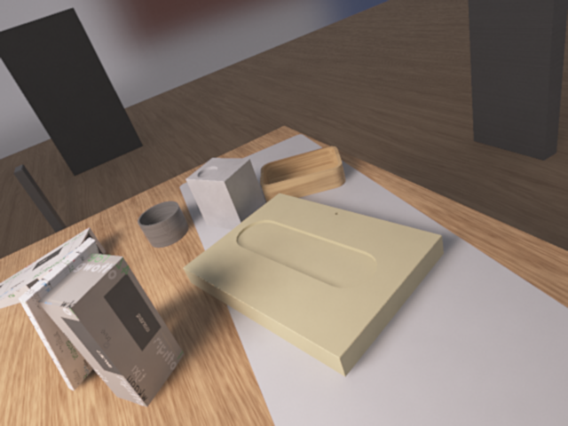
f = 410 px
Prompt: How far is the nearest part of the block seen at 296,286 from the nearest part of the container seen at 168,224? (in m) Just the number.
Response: 0.086

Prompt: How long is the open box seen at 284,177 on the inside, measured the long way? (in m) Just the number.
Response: 0.100

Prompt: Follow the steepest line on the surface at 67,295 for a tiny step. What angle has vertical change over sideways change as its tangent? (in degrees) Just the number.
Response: 0

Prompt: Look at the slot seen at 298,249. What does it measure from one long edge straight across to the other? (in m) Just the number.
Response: 0.049

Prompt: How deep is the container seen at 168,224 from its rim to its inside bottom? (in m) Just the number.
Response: 0.030

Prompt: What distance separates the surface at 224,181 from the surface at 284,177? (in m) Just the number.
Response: 0.133

